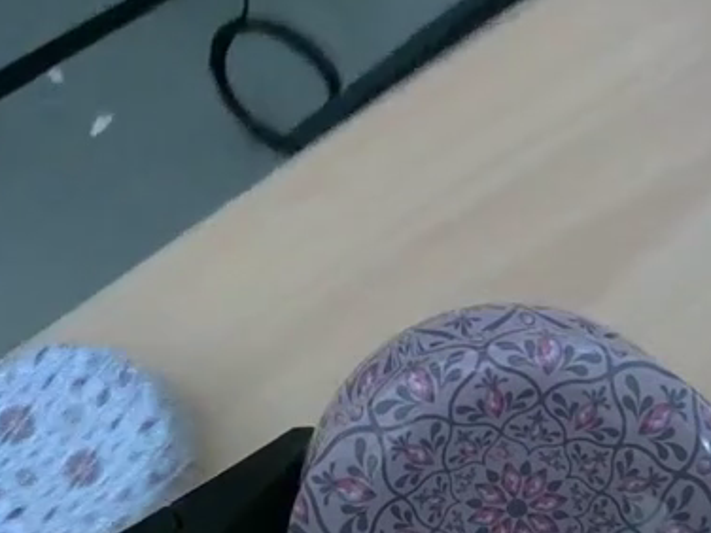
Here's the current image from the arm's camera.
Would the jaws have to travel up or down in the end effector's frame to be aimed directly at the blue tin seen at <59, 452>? down
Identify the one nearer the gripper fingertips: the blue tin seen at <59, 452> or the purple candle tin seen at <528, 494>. purple candle tin
